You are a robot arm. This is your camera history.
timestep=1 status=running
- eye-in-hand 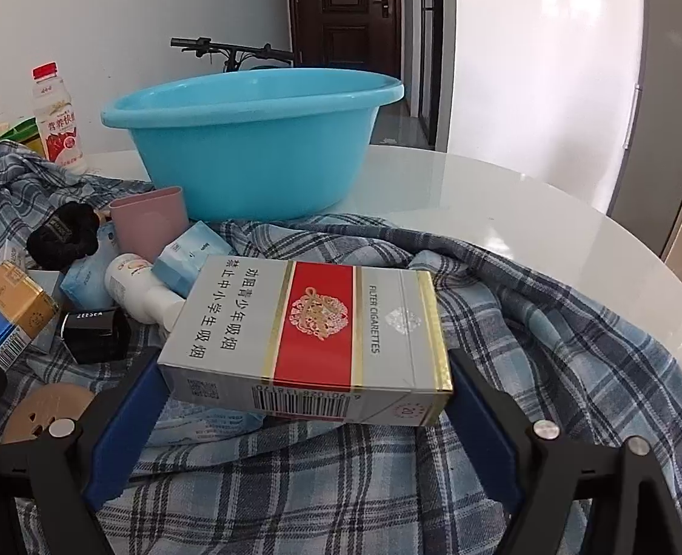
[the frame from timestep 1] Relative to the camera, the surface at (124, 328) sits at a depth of 22.6 cm.
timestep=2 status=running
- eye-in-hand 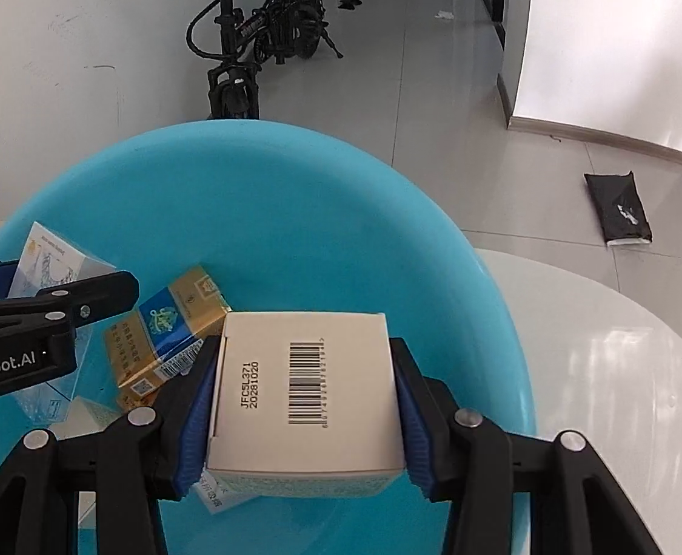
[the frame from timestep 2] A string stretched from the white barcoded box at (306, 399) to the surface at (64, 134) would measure 108.0 cm.
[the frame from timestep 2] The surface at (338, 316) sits 11.5 cm from the camera.
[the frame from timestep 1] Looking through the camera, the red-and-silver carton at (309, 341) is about 11.1 cm away.
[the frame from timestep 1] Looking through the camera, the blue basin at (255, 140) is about 25.1 cm away.
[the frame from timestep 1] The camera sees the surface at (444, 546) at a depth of 13.7 cm.
